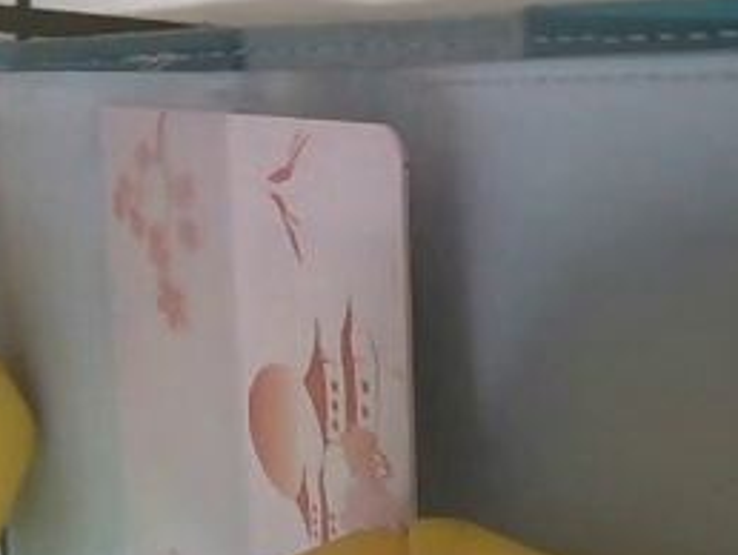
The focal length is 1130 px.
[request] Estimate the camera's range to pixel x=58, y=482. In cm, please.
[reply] It's roughly 15.0 centimetres from the lens.
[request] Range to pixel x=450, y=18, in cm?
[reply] 10.1 centimetres from the camera.
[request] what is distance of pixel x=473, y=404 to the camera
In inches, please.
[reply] Its depth is about 3.8 inches.
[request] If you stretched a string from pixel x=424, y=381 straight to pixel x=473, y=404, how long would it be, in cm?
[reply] Approximately 0.6 centimetres.
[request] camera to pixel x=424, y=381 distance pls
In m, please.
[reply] Approximately 0.101 metres.
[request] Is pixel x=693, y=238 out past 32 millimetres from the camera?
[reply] yes
